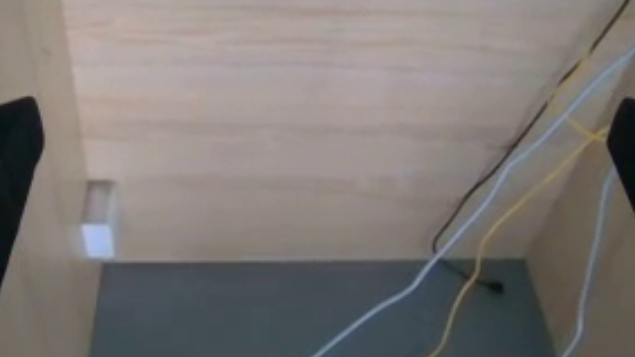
(1) From this vantage point, how far off is point [261, 317]?
A. 1.201 metres
B. 1.803 metres
Solution: A. 1.201 metres
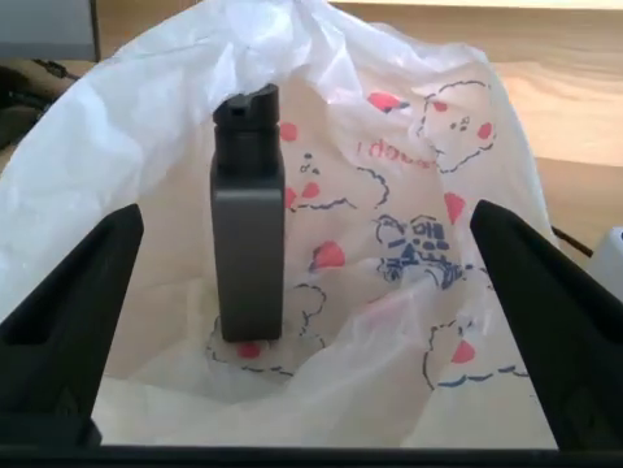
(2) From this vantage point, how far off is point [509, 161]?
A. 0.056 metres
B. 0.254 metres
C. 0.119 metres
D. 0.026 metres
Solution: B. 0.254 metres
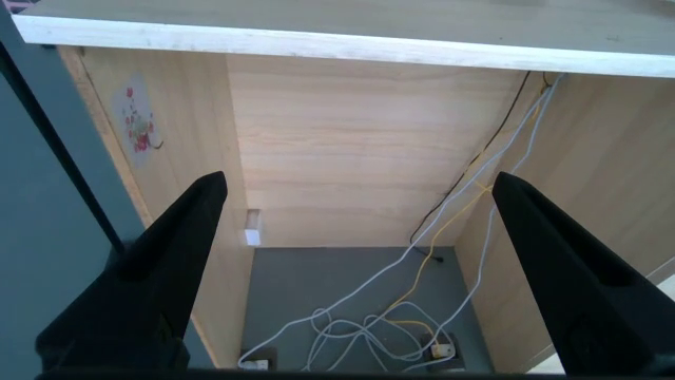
(3) From this vantage point, how far off is point [324, 269]?
A. 1.205 metres
B. 0.572 metres
Solution: A. 1.205 metres
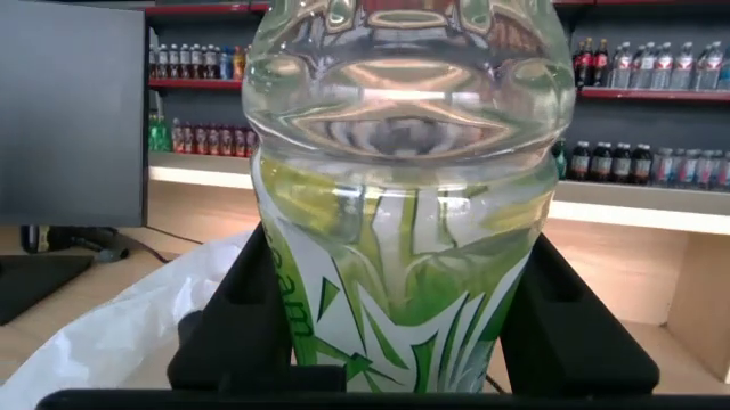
(4) From this vantage point, how far off is point [124, 136]?
A. 0.829 metres
B. 1.390 metres
C. 0.495 metres
D. 0.295 metres
Solution: C. 0.495 metres
